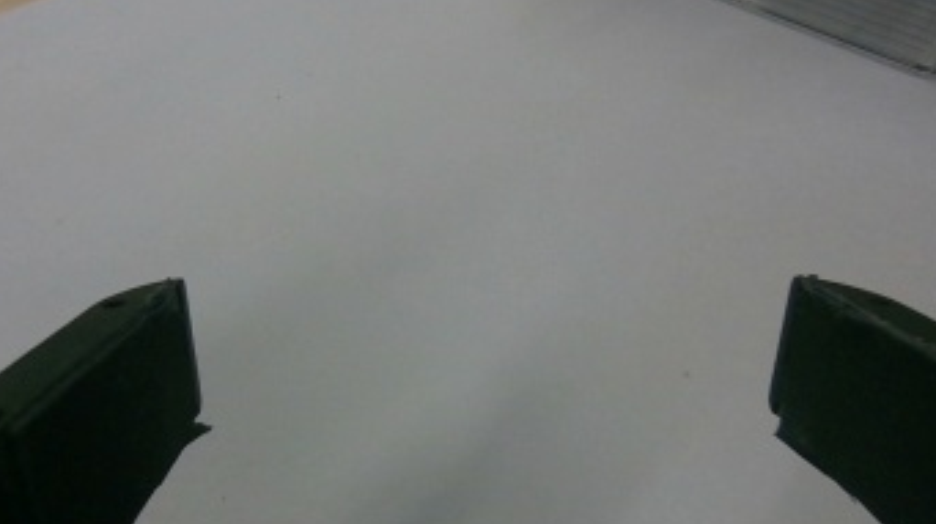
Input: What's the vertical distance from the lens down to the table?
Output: 169 millimetres
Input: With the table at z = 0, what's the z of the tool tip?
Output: 74 millimetres
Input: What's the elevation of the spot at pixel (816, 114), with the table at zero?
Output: 0 millimetres
